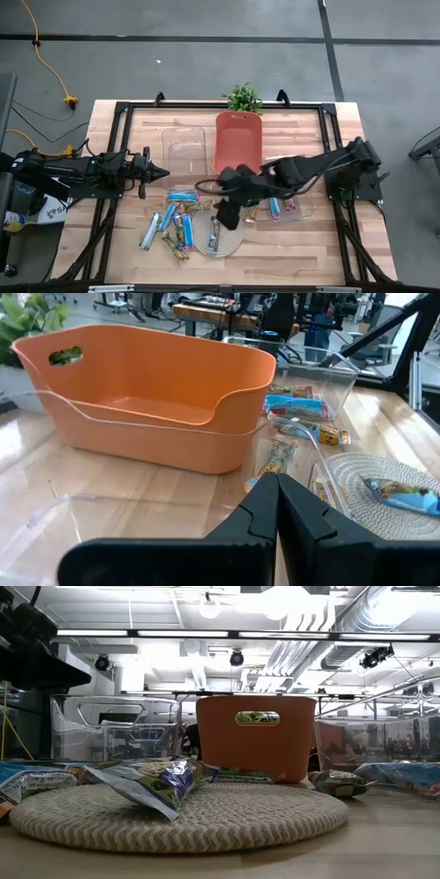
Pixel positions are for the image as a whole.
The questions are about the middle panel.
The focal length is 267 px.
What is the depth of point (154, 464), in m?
0.320
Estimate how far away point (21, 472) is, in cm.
27.7
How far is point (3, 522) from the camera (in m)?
0.227
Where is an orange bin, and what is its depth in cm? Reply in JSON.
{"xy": [147, 397], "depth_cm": 45.6}
